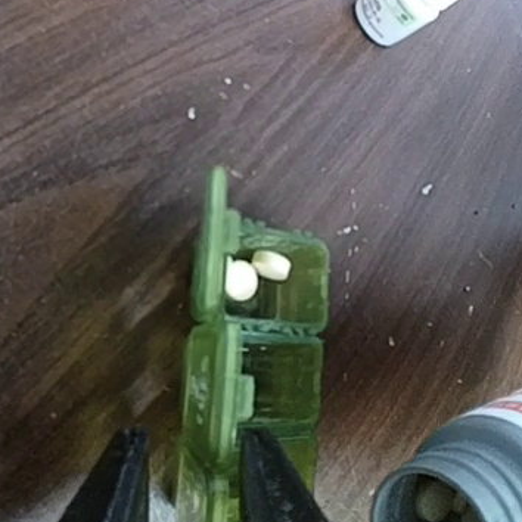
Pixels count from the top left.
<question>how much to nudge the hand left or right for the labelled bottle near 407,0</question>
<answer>About 3.8 inches to the right.</answer>
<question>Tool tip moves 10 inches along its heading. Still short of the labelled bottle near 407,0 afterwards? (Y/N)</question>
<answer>N</answer>
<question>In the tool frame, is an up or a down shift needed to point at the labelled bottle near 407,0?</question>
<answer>It's up in the gripper's frame.</answer>
